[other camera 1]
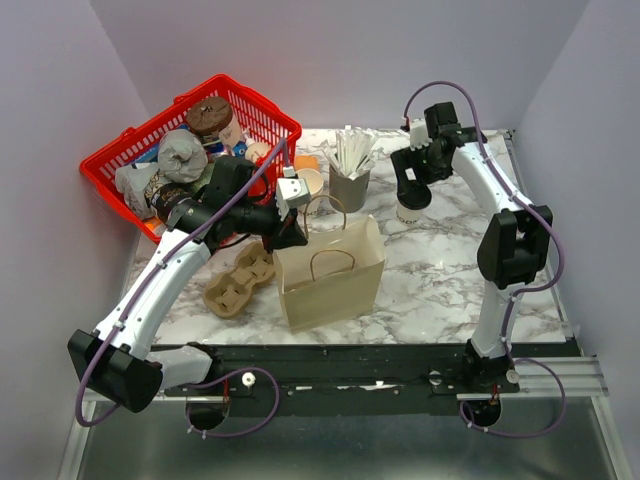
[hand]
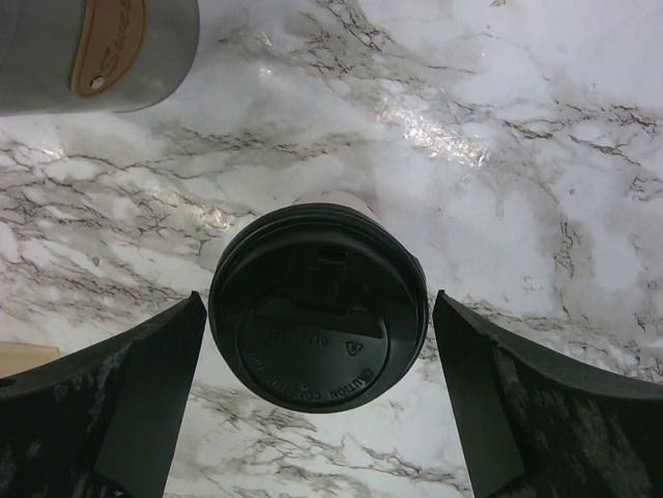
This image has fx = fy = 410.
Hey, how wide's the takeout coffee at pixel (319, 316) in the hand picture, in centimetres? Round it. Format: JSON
{"result_cm": 9}

